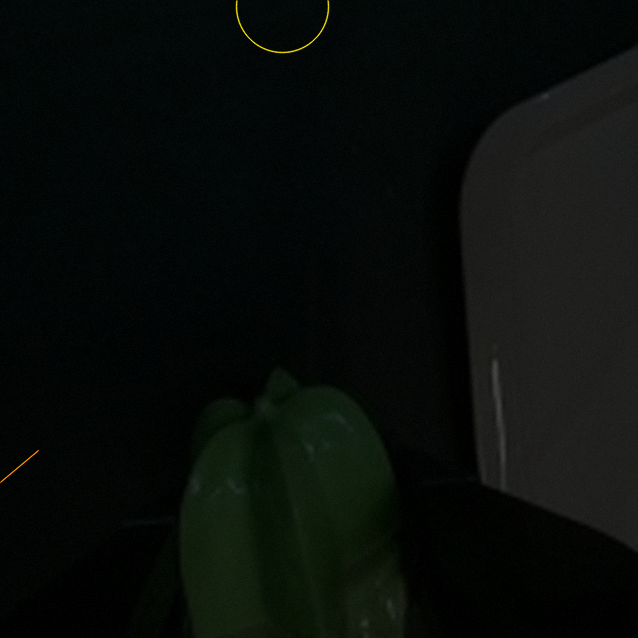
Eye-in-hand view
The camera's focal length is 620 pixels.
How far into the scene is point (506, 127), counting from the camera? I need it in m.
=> ~0.16 meters
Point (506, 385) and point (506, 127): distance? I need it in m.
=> ~0.05 meters
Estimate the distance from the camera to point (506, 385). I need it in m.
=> ~0.18 meters
